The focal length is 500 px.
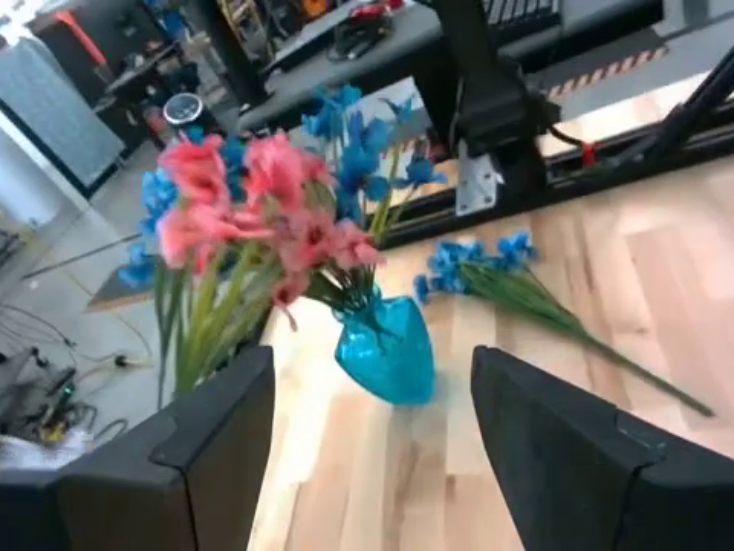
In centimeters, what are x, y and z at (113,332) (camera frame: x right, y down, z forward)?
(-149.3, 33.8, 280.6)

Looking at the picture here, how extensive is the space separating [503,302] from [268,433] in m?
0.437

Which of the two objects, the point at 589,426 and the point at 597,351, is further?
the point at 597,351

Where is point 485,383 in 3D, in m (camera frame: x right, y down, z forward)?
(0.023, 0.022, 0.101)

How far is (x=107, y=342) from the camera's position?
2.757 metres

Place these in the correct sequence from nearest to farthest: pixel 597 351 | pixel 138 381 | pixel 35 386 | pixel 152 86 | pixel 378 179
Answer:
pixel 378 179, pixel 597 351, pixel 138 381, pixel 35 386, pixel 152 86

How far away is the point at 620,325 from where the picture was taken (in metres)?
0.443

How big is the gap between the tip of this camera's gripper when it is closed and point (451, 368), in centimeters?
39.4

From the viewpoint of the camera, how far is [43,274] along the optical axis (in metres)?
4.191

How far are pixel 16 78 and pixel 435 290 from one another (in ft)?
18.555

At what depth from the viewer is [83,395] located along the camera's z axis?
2448 millimetres

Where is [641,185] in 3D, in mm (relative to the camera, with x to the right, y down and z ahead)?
(294, -96, 553)

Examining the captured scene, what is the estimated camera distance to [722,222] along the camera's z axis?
1.550 ft

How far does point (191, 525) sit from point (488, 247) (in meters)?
0.562

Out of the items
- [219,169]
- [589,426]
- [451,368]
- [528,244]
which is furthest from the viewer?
[528,244]

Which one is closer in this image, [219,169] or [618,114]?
[219,169]

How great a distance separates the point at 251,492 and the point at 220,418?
0.023 meters

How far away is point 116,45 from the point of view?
3.587 metres

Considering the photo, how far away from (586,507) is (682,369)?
0.387 m

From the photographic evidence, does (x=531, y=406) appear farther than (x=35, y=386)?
No

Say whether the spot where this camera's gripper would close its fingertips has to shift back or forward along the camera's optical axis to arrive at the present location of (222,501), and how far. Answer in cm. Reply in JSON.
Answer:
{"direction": "back", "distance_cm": 3.9}

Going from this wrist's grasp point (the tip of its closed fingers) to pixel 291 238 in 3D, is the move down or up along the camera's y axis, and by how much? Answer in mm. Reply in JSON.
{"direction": "up", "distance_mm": 40}

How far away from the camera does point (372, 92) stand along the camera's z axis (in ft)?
2.873

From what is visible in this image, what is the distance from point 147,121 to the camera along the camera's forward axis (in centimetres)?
405.6

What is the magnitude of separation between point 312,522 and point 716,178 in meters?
0.510

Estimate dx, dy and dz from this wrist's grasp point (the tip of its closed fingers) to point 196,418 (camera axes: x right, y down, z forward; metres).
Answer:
(-0.026, 0.001, -0.040)

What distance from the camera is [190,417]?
0.070 m
